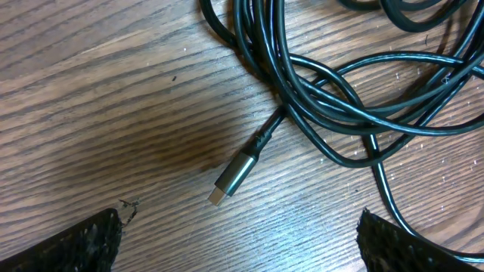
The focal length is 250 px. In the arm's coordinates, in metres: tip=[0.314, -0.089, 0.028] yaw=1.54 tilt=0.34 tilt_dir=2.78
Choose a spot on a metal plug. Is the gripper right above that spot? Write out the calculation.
Metal plug: at (235, 175)
Spot straight below the gripper: (233, 189)
Gap right in the picture ≈ 0.000 m
Gap up in the picture ≈ 0.013 m
Picture right, in the arm's axes = (cos(yaw), sin(yaw)) = (cos(1.54), sin(1.54)) = (0.031, 1.000)
Picture up, in the arm's axes = (-sin(yaw), cos(yaw)) = (-1.000, 0.031)
Move = gap right · picture right + gap up · picture up = 0.000 · (0.031, 1.000) + 0.013 · (-1.000, 0.031) = (-0.013, 0.000) m
Target = tip + move = (0.314, -0.089) + (-0.013, 0.000) = (0.301, -0.089) m
Length of the move = √((-0.013)² + 0.000²) = 0.013 m
Lined up (within 0.02 m)? 0.013 < 0.02, so yes
